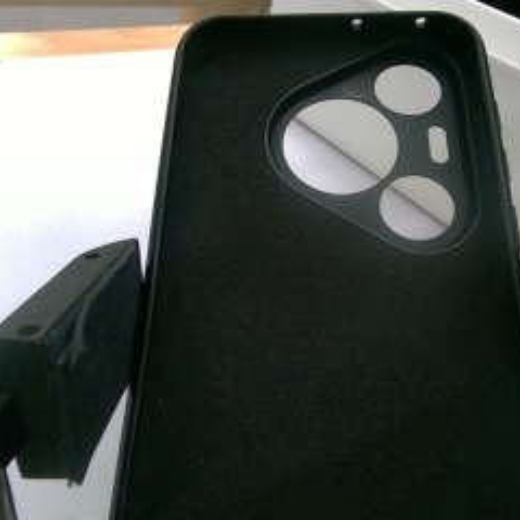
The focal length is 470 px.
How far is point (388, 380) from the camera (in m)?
0.085
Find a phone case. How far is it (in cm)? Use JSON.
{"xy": [341, 401], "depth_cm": 8.3}
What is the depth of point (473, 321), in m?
0.088
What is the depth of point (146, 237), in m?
0.222
